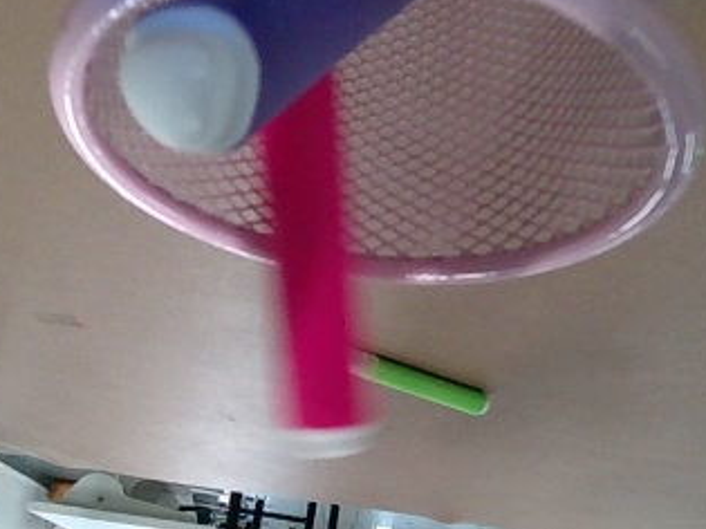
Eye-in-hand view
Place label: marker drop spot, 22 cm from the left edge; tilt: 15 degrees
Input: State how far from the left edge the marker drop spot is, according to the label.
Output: The marker drop spot is 22 cm from the left edge.
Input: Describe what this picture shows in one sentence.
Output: A blurry close-up shows a pink mesh basket on a tan surface, with a magenta stick-like object and a blue object with a pale rounded end in front of it, and a green marker-like item lying nearby.
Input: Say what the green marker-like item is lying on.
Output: The tan surface.
Input: Tell me if the point at column 308, row 258 is beyond 26 centimeters from the camera. Format: JSON
Output: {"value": false}
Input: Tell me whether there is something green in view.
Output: Yes, there is.
